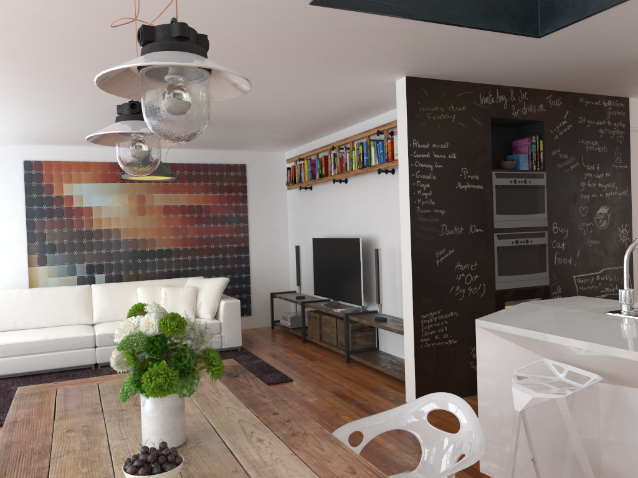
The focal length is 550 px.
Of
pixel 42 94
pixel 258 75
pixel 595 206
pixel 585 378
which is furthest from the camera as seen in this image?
pixel 595 206

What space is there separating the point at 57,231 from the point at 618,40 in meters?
6.19

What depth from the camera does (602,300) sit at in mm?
3221

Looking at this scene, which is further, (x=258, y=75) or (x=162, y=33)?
(x=258, y=75)

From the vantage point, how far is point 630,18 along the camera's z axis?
10.2 ft

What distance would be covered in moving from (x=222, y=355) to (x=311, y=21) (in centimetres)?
410

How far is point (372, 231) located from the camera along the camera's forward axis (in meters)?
5.80

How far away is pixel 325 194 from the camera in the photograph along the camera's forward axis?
683 centimetres

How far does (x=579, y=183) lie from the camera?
16.1 ft

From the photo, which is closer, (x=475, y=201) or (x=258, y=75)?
(x=258, y=75)

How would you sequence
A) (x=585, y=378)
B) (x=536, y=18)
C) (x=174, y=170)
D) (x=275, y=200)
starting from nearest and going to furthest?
(x=585, y=378), (x=536, y=18), (x=174, y=170), (x=275, y=200)

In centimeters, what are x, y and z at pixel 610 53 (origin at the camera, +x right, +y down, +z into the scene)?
(199, -126, 377)

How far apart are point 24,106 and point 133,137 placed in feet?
10.9

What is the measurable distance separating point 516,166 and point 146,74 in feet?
13.0

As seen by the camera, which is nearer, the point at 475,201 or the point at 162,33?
the point at 162,33

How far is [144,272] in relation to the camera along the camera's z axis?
284 inches

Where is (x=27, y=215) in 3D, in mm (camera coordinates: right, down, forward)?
(-3510, -282, 6657)

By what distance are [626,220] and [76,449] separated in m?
5.07

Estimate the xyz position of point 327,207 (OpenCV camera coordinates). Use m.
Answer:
(0.10, -0.39, 6.79)

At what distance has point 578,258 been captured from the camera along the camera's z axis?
4.90 meters

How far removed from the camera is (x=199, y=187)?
751cm

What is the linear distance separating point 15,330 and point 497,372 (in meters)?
5.09

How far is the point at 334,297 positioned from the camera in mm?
6247
